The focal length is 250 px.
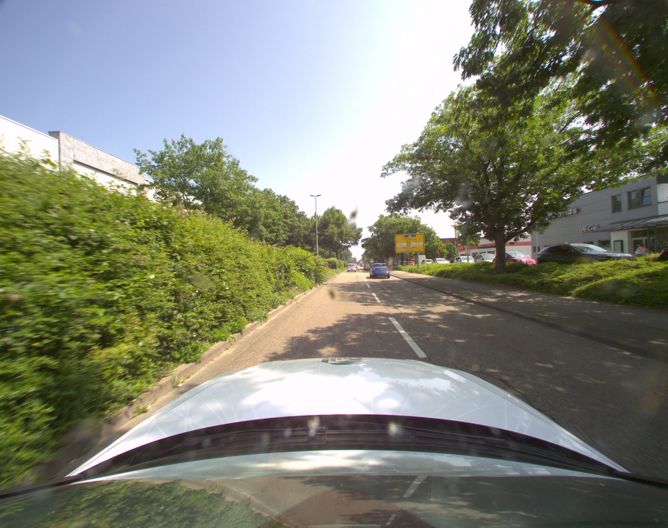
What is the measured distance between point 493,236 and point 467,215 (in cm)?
211

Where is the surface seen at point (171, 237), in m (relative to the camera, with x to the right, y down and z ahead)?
(-2.49, -0.37, 3.72)

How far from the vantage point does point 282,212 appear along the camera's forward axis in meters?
42.2

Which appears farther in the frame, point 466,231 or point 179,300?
point 466,231

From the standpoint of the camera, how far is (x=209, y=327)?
163 inches

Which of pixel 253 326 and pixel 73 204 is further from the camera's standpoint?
pixel 253 326

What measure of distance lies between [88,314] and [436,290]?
13.7m

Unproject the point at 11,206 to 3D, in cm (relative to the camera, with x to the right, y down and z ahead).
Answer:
(-279, -47, 213)

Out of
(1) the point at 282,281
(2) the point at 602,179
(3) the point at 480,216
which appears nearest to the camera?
(1) the point at 282,281

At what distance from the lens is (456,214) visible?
18.6 metres

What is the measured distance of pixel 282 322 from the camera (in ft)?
21.9

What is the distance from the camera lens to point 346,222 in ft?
160

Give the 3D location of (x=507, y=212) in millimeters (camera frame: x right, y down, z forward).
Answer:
(9385, -2724, 13874)

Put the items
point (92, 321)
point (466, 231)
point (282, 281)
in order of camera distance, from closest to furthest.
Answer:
point (92, 321) → point (282, 281) → point (466, 231)

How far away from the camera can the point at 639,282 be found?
24.4 ft

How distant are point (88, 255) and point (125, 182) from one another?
1.83 metres

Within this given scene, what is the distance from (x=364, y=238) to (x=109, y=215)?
6084cm

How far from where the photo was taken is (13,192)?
6.74 ft

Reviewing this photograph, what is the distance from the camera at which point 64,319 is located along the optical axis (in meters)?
2.03

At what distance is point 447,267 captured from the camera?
75.6 ft

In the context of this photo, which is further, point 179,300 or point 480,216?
point 480,216

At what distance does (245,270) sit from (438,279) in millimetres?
16687

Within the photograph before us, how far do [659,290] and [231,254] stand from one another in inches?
430
